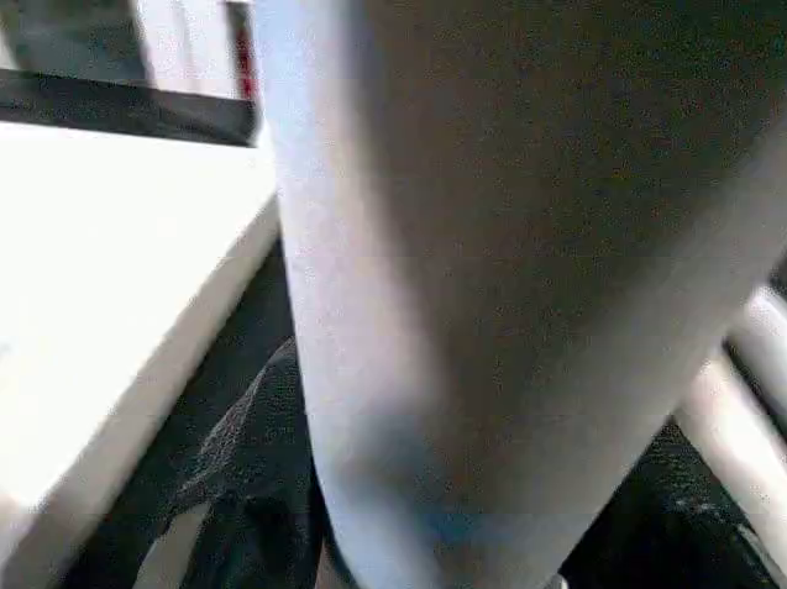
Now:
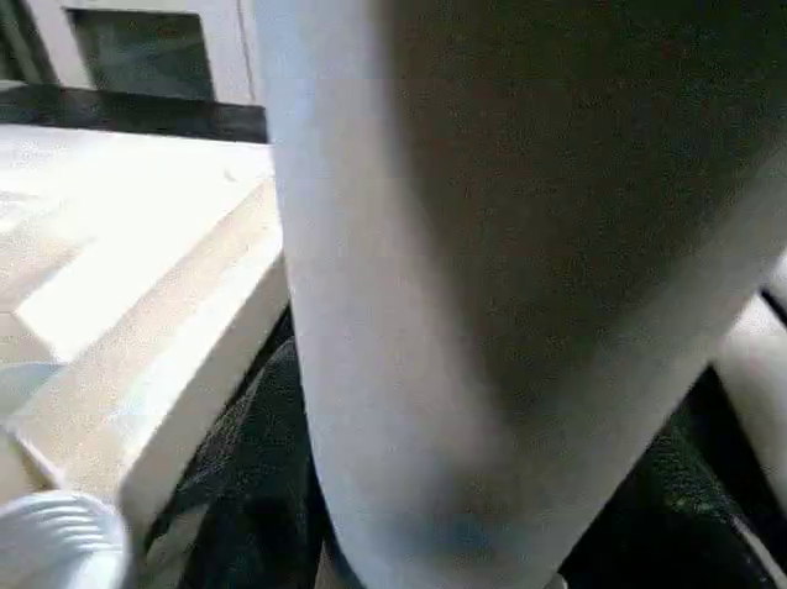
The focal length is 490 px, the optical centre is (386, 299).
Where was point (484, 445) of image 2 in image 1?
out of view
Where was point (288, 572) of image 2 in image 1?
on the gripper
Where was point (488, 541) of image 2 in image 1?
out of view
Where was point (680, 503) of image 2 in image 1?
on the gripper
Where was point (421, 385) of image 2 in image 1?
out of view
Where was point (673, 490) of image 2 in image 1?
on the gripper
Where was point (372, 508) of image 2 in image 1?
out of view
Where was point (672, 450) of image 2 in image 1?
on the gripper
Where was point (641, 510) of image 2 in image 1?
on the gripper
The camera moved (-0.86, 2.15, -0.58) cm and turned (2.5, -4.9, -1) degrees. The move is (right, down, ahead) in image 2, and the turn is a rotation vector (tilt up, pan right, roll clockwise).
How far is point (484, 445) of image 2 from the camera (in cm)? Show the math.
Match in image 1: out of view, so can't triangulate
Depth by eye: about 5.3 cm
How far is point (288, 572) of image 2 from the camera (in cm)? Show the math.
Match in image 1: it moves with the camera, so can't triangulate
Depth by eye: about 6.5 cm
